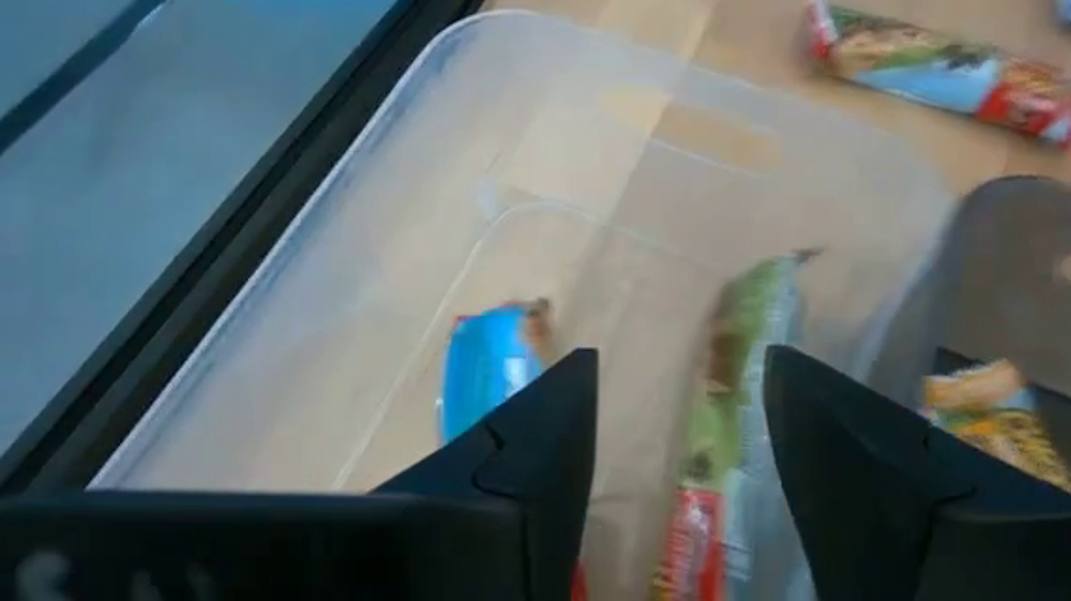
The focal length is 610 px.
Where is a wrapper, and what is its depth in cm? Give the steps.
Pixel: (953, 74)
Edges: (932, 106), (953, 38)
Span in pixels = sqrt((953 - 932)^2 + (106 - 38)^2) = 71 px
True span ≈ 3.0 cm
Depth = focal length * true span / span in pixels = 610 * 3.0 / 71 = 25.8 cm
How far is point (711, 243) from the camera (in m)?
0.226
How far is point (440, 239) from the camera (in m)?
0.221
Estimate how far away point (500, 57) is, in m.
0.260
